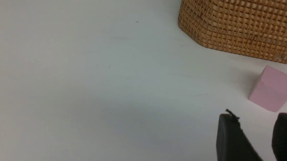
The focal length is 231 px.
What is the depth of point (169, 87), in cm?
26.6
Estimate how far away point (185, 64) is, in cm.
30.0
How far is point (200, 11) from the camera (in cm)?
30.2
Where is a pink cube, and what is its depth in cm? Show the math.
Position in the image: (271, 88)
Opposite edges: (263, 107), (282, 71)
Apparent size = √((282 - 263)² + (107 - 71)²) = 41 px
Physical size ≈ 4.7 cm
Depth = focal length · physical size / apparent size = 231 · 4.7 / 41 = 26.5 cm
